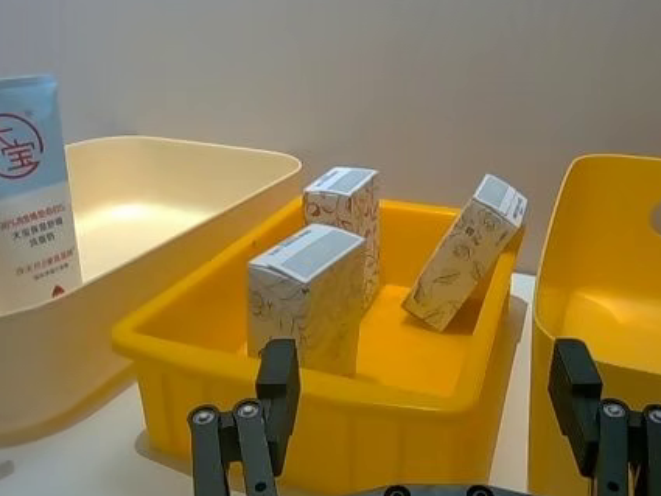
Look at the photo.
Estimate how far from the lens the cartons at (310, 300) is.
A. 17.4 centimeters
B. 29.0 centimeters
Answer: B
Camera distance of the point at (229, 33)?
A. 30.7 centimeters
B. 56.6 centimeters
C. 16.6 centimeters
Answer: B
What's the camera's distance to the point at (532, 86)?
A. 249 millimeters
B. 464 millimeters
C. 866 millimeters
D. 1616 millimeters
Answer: B
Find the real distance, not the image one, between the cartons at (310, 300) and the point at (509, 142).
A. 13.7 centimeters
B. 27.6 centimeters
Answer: B
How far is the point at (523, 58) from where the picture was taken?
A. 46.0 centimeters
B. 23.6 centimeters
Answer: A
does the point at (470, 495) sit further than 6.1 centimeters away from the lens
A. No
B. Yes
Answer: B
